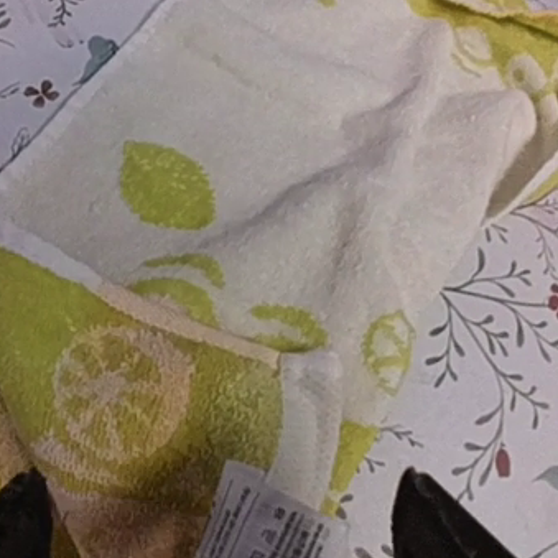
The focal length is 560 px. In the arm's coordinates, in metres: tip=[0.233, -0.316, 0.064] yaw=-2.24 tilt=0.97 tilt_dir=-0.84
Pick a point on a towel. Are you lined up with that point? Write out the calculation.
Towel: pixel (216, 251)
Spot straight below the gripper: (188, 503)
Error right in the image ≈ 0.010 m
Error up in the image ≈ 0.076 m
Image right, in the arm's axes = (cos(yaw), sin(yaw)) = (cos(-2.24), sin(-2.24)) = (-0.620, -0.784)
Image up, in the arm's axes = (-sin(yaw), cos(yaw)) = (0.784, -0.620)
Move = error right × image right + error up × image up = 0.010 × (-0.620, -0.784) + 0.076 × (0.784, -0.620) = (0.053, -0.055) m
Target = tip + move = (0.233, -0.316) + (0.053, -0.055) = (0.286, -0.371) m
Length of the move = √(0.053² + (-0.055)²) = 0.076 m
Lined up (within 0.02 m)? 0.076 ≥ 0.02, so no
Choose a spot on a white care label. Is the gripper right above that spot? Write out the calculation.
White care label: pixel (267, 555)
Spot straight below the gripper: (188, 503)
Error right in the image ≈ 0.011 m
Error up in the image ≈ -0.011 m
Image right, in the arm's axes = (cos(yaw), sin(yaw)) = (cos(-2.24), sin(-2.24)) = (-0.620, -0.784)
Image up, in the arm's axes = (-sin(yaw), cos(yaw)) = (0.784, -0.620)
Move = error right × image right + error up × image up = 0.011 × (-0.620, -0.784) + (-0.011) × (0.784, -0.620) = (-0.015, -0.002) m
Target = tip + move = (0.233, -0.316) + (-0.015, -0.002) = (0.218, -0.318) m
Length of the move = √((-0.015)² + (-0.002)²) = 0.015 m
Lined up (within 0.02 m)? 0.015 < 0.02, so yes
